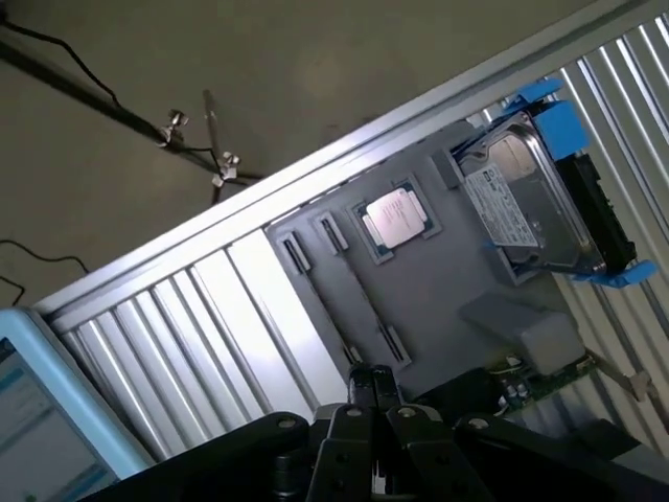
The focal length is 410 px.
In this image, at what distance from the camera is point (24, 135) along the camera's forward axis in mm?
1226

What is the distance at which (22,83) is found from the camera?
122.0 cm

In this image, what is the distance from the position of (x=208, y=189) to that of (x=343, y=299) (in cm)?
97.4

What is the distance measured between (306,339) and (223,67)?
3.591 feet

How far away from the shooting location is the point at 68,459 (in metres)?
0.34

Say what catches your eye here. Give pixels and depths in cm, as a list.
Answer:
- holder (438,292): 36.1 cm
- chip (397,218): 34.8 cm
- drive (527,205): 25.3 cm

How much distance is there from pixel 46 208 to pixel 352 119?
0.96m

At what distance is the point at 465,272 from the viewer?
361mm

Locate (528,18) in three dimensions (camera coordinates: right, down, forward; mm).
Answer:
(576, -703, 1205)

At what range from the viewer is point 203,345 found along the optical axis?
14.65 inches

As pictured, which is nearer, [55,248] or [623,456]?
[623,456]

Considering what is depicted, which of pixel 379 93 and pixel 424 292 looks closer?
pixel 424 292

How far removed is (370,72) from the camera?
121.5cm

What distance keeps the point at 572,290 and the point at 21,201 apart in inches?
57.28

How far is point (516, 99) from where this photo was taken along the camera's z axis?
218 mm

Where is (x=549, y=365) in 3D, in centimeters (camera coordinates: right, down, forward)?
(12.0, 6.1, 22.7)

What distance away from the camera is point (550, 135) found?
0.21 metres

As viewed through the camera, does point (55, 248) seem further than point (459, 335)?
Yes
